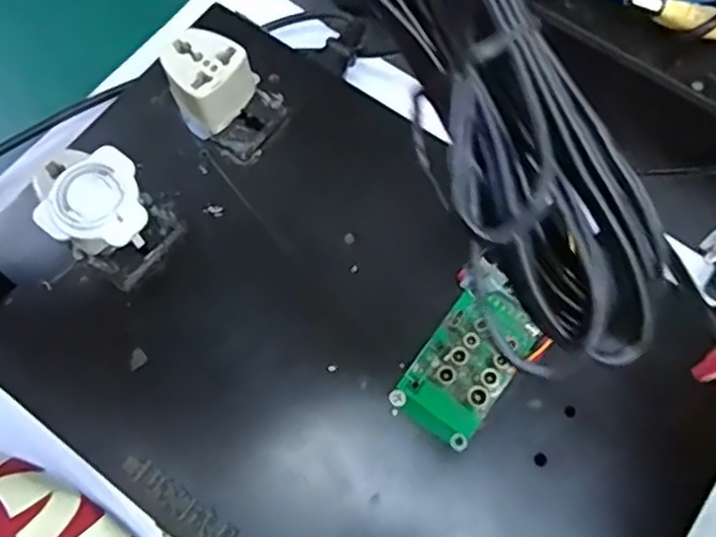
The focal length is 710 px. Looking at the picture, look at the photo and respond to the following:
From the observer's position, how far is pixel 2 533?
26.8 centimetres

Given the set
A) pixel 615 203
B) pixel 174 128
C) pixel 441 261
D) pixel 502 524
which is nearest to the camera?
pixel 615 203

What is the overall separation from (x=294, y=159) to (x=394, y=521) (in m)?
0.185

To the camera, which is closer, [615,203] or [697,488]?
[615,203]

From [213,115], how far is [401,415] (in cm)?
18.2

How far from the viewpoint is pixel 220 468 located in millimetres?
311

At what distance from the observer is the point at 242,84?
0.373 m

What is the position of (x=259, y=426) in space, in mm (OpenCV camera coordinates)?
(-44, 71, 318)

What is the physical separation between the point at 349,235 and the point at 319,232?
15 millimetres

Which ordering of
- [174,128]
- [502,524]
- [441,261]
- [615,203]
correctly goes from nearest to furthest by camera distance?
[615,203] < [502,524] < [441,261] < [174,128]

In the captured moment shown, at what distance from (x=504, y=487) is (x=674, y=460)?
72 millimetres

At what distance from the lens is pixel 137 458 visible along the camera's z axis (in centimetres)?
31.3

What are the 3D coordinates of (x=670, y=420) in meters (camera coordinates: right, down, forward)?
(0.134, 0.065, 0.303)

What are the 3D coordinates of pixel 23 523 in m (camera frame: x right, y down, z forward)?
(-0.130, 0.099, 0.273)

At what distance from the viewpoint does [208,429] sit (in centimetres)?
31.8

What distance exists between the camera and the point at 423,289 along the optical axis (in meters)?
0.334

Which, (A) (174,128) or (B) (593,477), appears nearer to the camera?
(B) (593,477)

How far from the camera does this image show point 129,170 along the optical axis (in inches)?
12.72

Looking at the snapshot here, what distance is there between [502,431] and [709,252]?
17.9 cm

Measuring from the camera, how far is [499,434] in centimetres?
31.3

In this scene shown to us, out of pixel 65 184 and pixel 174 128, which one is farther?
pixel 174 128

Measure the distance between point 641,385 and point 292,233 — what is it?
0.175 meters

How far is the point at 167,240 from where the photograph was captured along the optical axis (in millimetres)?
349
